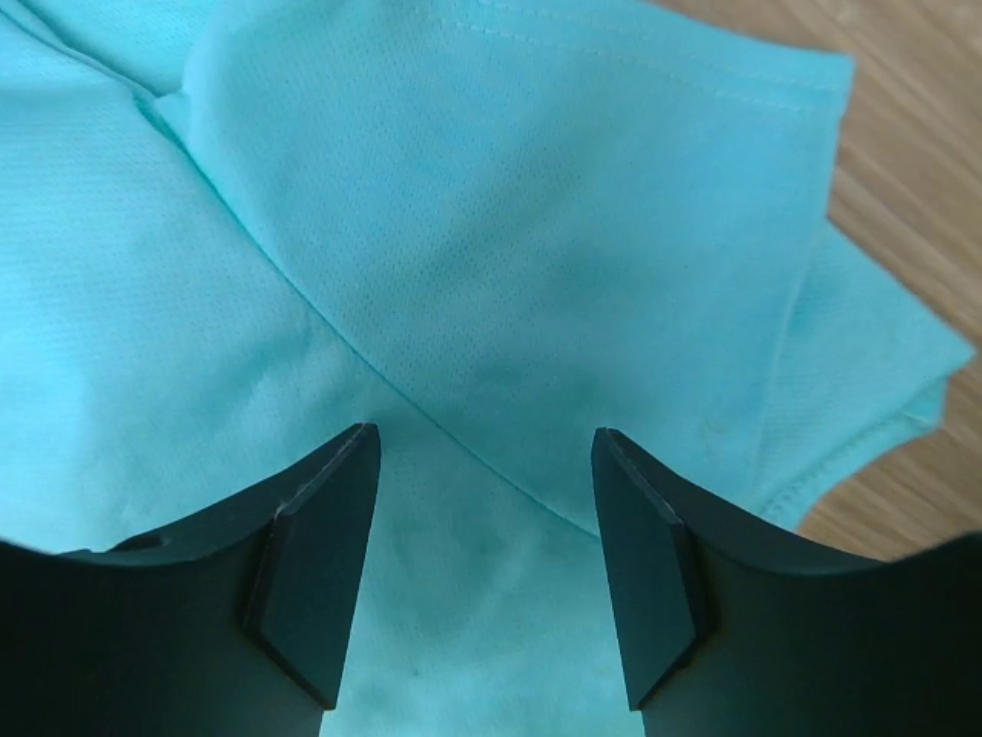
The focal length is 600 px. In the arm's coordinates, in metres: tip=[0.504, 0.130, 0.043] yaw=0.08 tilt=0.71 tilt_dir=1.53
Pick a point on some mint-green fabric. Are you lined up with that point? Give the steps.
Mint-green fabric: at (485, 229)
Going straight down, the gripper lands at: (475, 417)
Error right in the picture: about 0.003 m
Error up in the picture: about 0.053 m
Picture right, in the arm's axes = (cos(yaw), sin(yaw)) = (cos(0.08), sin(0.08)) = (0.997, 0.080)
Picture up, in the arm's axes = (-sin(yaw), cos(yaw)) = (-0.080, 0.997)
Move = error right * picture right + error up * picture up = 0.003 * (0.997, 0.080) + 0.053 * (-0.080, 0.997) = (-0.001, 0.053) m
Target = tip + move = (0.504, 0.130) + (-0.001, 0.053) = (0.503, 0.183) m
Distance to move = sqrt((-0.001)^2 + 0.053^2) = 0.053 m
Lined up (within 0.02 m)? 0.053 >= 0.02, so no
